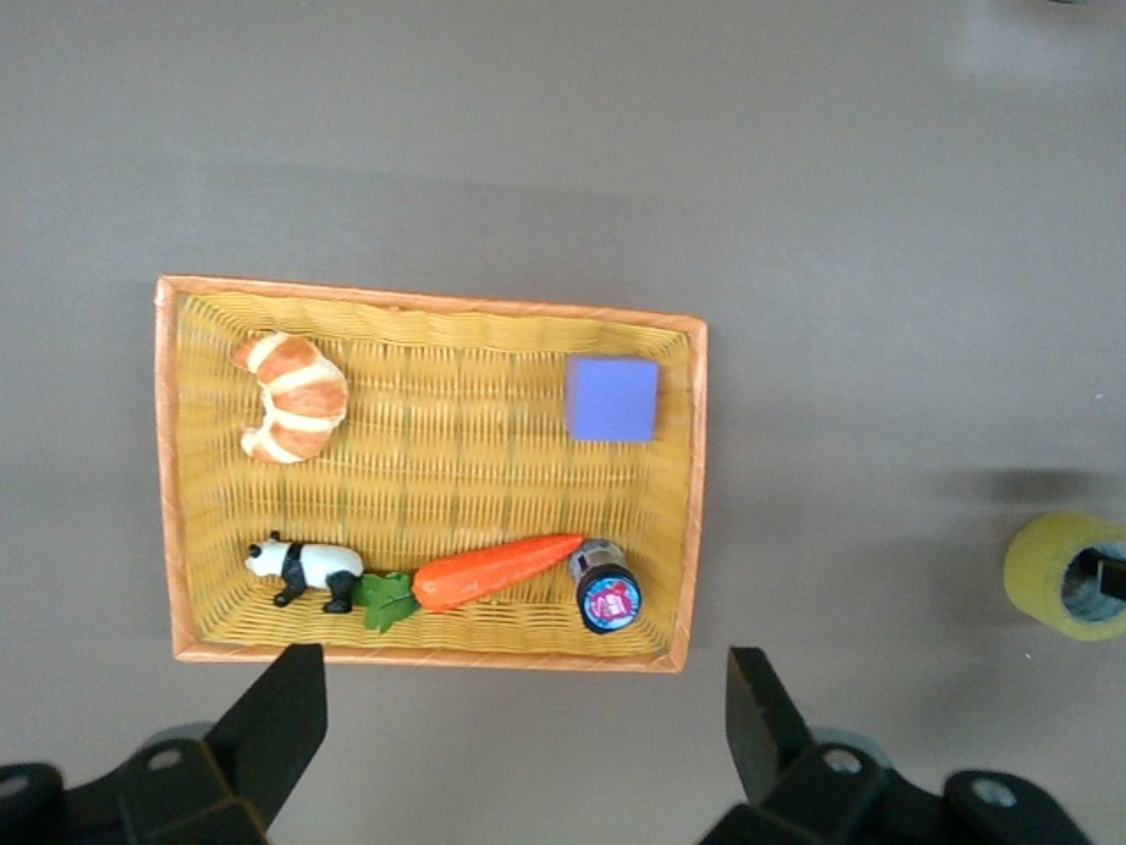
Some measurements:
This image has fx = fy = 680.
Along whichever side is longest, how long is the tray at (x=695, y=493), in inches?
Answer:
It's 15.8 in long.
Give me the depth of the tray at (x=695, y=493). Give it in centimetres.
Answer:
Roughly 52.7 cm from the viewpoint.
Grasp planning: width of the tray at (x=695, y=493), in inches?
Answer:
That'd be about 11.0 in.
